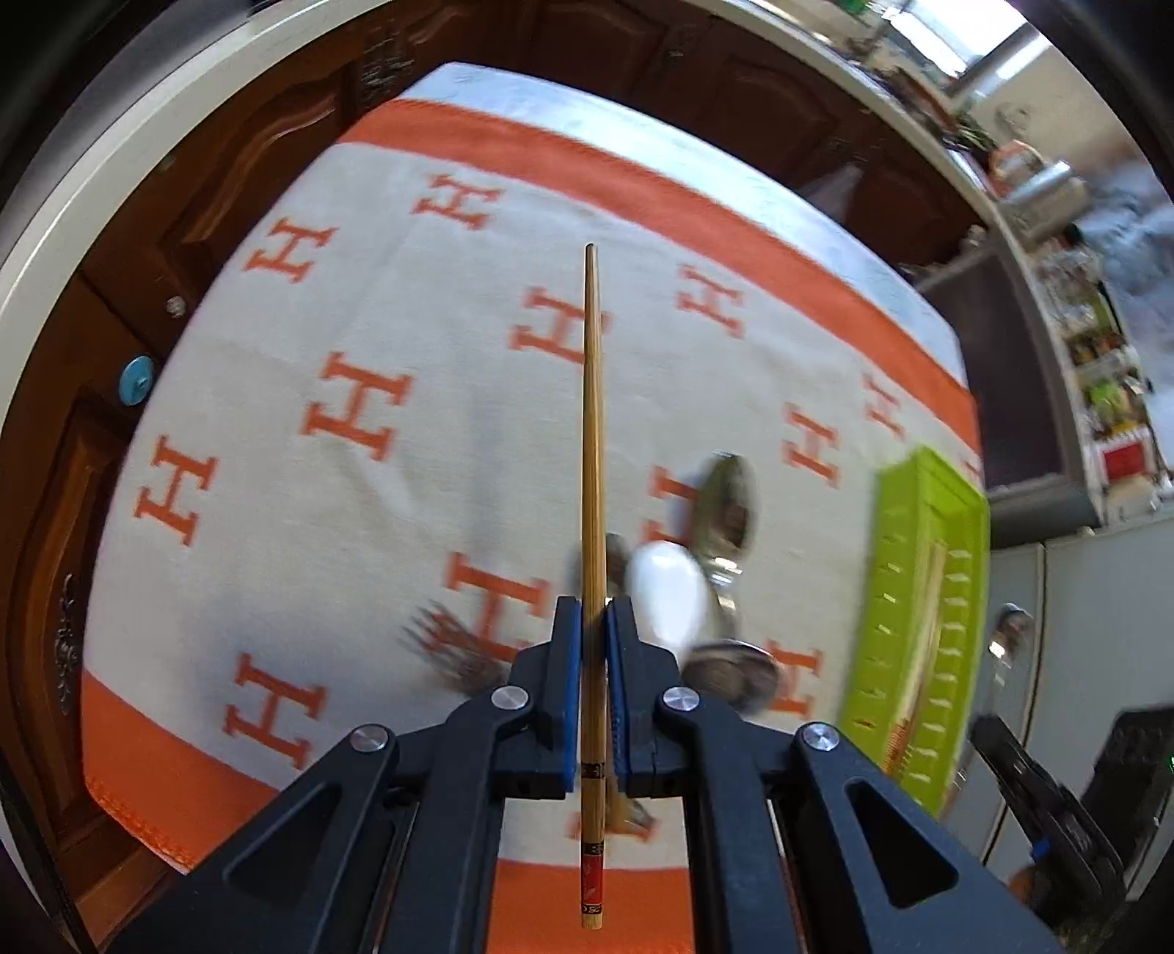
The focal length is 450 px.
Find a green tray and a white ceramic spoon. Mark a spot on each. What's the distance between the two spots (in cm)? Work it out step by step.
Green tray: at (932, 588), depth ≈ 28.1 cm
White ceramic spoon: at (672, 599), depth ≈ 20.4 cm
Difference in the image plane ≈ 24.3 cm
Depth difference = 28.1 - 20.4 = 7.7 cm
Straight-line distance = √(difference in the image plane² + depth difference²) = √(24.3² + 7.7²) = 25.5 cm
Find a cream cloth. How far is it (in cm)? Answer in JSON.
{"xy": [367, 514], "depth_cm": 18.4}
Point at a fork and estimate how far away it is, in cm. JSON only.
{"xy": [452, 646], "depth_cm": 18.4}
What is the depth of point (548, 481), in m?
0.21
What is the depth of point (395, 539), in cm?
18.6
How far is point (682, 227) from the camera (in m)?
0.28
